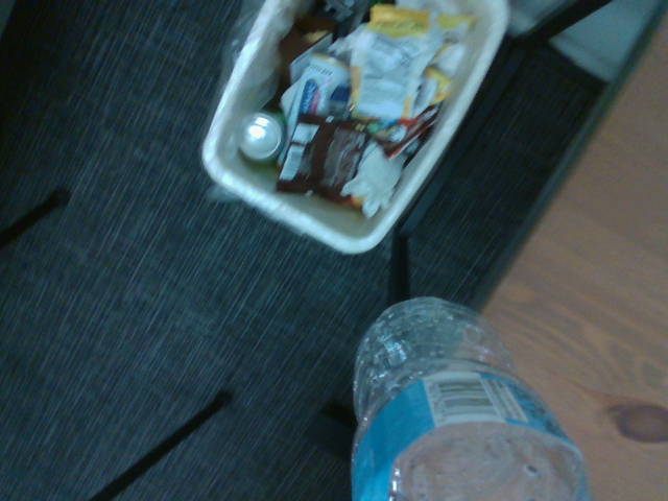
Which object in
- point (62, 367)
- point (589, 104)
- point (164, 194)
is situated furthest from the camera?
point (62, 367)

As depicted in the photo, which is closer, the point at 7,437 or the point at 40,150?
the point at 40,150

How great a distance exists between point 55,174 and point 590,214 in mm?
967

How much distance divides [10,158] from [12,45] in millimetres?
181

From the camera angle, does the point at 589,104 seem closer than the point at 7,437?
Yes

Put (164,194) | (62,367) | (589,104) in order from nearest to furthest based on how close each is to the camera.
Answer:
(589,104) < (164,194) < (62,367)

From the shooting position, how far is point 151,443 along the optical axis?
46.13 inches

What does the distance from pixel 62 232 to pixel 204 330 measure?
11.45 inches

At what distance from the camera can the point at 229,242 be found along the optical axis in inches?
41.49

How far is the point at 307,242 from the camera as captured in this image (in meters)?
1.04

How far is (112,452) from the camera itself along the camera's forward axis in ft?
3.90

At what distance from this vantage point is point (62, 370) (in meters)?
1.15

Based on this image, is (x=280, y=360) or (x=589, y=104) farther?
(x=280, y=360)

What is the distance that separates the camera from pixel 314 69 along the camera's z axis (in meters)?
0.69

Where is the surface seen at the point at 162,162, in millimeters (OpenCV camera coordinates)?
(-281, -134, 1033)

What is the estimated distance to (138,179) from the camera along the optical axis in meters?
1.04

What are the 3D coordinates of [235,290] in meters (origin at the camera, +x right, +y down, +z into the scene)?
(-0.170, 0.078, 1.074)

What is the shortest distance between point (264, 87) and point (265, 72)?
0.02 meters

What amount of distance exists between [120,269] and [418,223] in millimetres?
511

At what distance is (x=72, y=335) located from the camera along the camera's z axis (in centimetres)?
113.3

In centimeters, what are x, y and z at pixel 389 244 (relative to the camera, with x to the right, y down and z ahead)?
(8.9, 0.0, 102.8)

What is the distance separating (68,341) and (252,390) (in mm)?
340

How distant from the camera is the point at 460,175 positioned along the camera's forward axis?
98.5cm
